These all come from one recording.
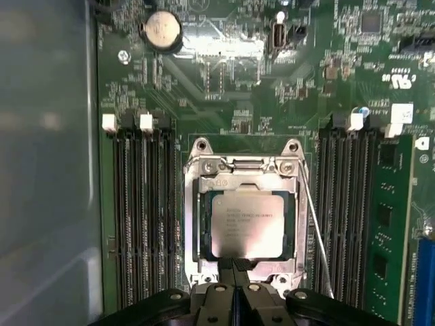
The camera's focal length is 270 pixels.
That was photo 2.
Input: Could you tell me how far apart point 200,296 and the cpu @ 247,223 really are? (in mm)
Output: About 62 mm
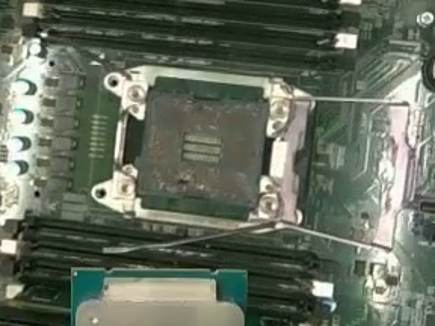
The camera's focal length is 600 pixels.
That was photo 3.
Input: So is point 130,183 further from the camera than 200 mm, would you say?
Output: Yep
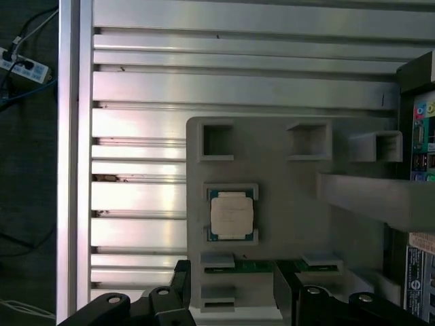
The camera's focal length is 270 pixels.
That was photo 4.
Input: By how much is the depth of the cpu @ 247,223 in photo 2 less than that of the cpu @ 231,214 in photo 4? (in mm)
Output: 112 mm
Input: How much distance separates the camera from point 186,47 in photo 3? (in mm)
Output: About 294 mm
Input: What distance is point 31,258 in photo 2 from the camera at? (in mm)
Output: About 110 mm
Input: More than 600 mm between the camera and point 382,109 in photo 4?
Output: Nope
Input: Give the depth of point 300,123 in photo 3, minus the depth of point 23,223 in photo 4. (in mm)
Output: -798 mm
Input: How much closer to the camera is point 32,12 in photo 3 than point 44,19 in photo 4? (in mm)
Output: 799 mm
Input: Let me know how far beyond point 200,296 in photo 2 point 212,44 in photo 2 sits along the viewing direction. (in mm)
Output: About 53 mm
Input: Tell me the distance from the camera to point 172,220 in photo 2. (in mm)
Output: About 168 mm
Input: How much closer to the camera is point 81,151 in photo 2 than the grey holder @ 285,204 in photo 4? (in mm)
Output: 141 mm
